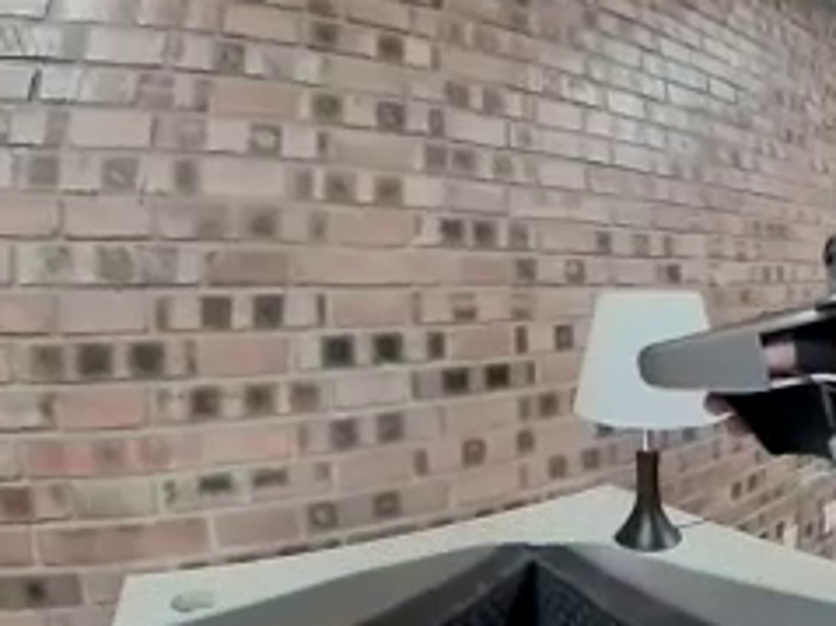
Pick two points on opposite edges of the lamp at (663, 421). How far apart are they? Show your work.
True size ≈ 15.0 cm
Opposite edges: (589, 421), (711, 421)
Size in pixels = 711 - 589 = 122 px
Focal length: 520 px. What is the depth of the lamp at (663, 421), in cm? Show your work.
Distance from the camera = focal length · true size / size in pixels = 520 · 15.0 / 122 = 63.9 cm
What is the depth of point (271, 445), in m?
0.659
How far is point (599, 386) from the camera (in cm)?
65.1
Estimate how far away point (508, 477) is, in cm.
84.9
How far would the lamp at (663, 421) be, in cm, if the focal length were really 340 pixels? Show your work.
Distance from the camera = focal length · true size / size in pixels = 340 · 15.0 / 122 = 41.8 cm
